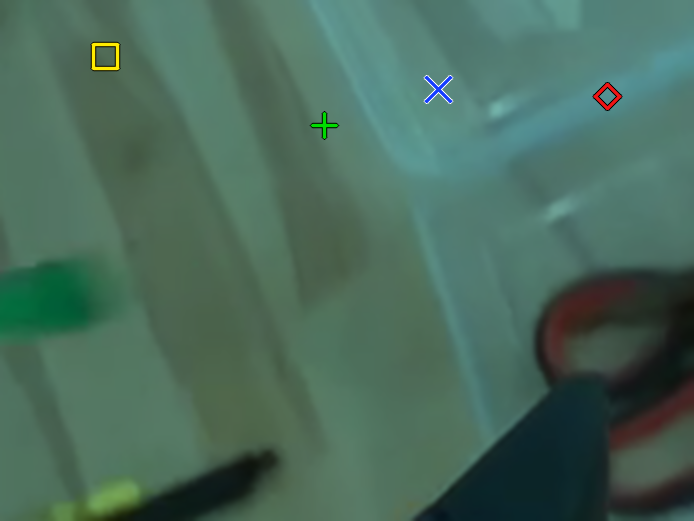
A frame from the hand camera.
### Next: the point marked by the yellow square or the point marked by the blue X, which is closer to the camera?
The point marked by the blue X

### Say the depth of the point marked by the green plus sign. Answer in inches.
16 inches

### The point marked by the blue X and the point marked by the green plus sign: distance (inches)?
2 inches

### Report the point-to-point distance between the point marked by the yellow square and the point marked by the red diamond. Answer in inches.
9 inches

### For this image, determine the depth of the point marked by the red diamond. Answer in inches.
14 inches

